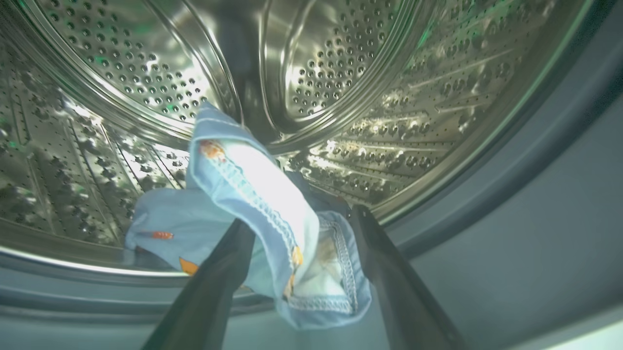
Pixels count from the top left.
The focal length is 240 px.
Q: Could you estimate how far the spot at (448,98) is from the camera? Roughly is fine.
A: 26 cm
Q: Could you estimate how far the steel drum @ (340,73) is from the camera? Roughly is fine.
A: 37 cm
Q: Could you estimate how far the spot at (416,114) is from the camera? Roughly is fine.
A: 30 cm
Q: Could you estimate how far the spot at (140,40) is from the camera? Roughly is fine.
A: 30 cm
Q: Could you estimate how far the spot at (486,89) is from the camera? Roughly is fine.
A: 22 cm
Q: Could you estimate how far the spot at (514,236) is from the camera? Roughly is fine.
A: 9 cm
